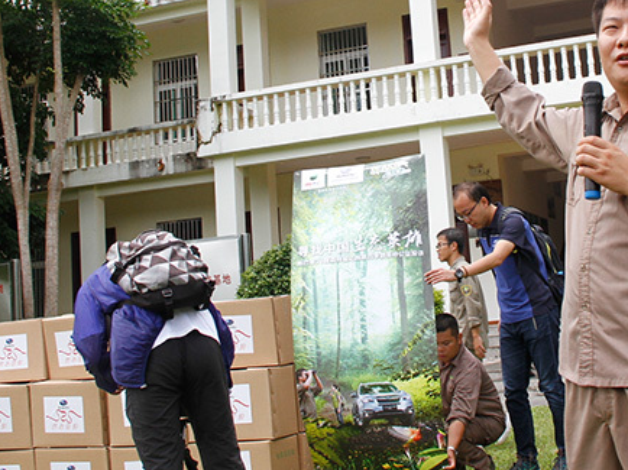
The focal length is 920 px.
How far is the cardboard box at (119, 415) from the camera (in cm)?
573.0
